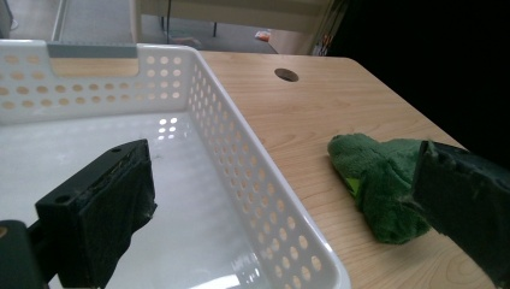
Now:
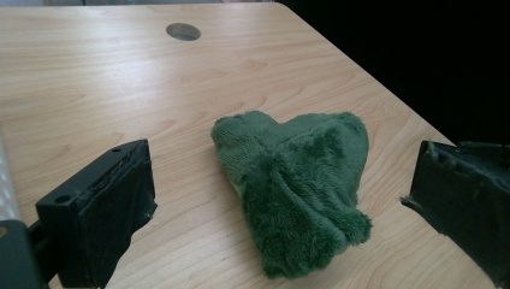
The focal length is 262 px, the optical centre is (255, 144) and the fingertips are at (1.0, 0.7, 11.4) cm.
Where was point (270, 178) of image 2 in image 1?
[385, 173]
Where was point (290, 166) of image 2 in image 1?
[400, 166]
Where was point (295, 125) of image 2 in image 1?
[396, 143]
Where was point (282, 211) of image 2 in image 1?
[397, 192]
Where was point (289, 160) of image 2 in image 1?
[399, 162]
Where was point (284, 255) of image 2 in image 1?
[397, 222]
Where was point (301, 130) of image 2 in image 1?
[402, 146]
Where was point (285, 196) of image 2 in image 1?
[399, 183]
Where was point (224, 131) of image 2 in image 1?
[342, 143]
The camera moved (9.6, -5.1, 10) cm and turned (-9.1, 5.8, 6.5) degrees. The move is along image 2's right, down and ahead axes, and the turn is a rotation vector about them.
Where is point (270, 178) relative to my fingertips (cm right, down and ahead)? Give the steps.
Match in image 1: (385, 173)
Lens distortion: small
With the camera's turn undone = (385, 173) rotated by (9.1, -5.8, -6.5) degrees = (353, 118)
Parallax in x = 353 - 270 = 83 px
Pixels from centre = 353 - 255 = 98 px
Depth = (focal length × move right - pixels from centre × move ahead) / parallax = (262 × 9.6 - 98 × 10) / 83 = (2515.2 - 980) / 83 = 1535.2 / 83 = 18.5 cm
Right of the camera = (x - centre x) × depth / focal length = (270 - 255) × 18.5 / 262 = 1.1 cm
Down from the camera = (y - centre y) × depth / focal length = (178 - 144) × 18.5 / 262 = 2.4 cm
From the fingertips = (right, down, depth) - fingertips = (1.1, 2.4, 18.5) - (1.0, 0.7, 11.4) = (0.1, 1.7, 7.1) cm
Is that point where the fingertips would close? no
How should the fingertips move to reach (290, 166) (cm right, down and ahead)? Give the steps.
Match in image 1: (400, 166)
Lens distortion: small
With the camera's turn undone = (400, 166) rotated by (9.1, -5.8, -6.5) degrees = (367, 110)
Parallax in x = 367 - 290 = 77 px
Pixels from centre = 367 - 255 = 112 px
Depth = (focal length × move right - pixels from centre × move ahead) / parallax = (262 × 9.6 - 112 × 10) / 77 = (2515.2 - 1120) / 77 = 1395.2 / 77 = 18.1 cm
Right of the camera = (x - centre x) × depth / focal length = (290 - 255) × 18.1 / 262 = 2.4 cm
Down from the camera = (y - centre y) × depth / focal length = (166 - 144) × 18.1 / 262 = 1.5 cm
From the fingertips = (right, down, depth) - fingertips = (2.4, 1.5, 18.1) - (1.0, 0.7, 11.4) = (1.4, 0.8, 6.7) cm
Is that point where the fingertips would close? no
